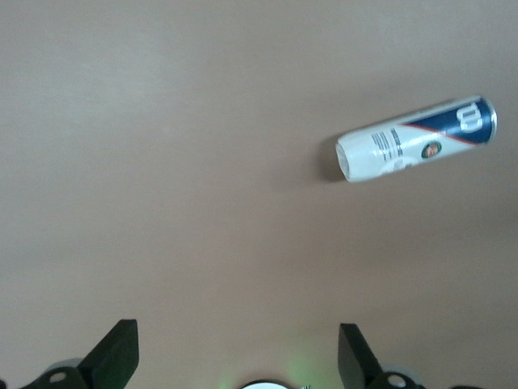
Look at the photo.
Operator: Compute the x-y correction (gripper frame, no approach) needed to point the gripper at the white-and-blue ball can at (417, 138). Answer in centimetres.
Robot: Right by 23 cm, up by 14 cm
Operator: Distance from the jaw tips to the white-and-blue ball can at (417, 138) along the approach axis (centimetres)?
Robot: 32 cm
